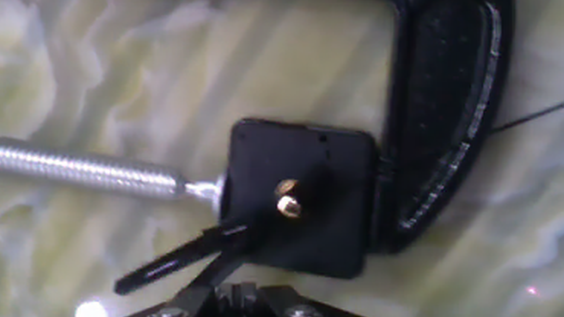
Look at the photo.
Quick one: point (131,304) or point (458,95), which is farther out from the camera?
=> Point (131,304)
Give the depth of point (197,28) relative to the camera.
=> Around 27.0 centimeters
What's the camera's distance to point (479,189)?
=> Around 26.7 centimeters
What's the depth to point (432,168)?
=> Around 25.1 centimeters
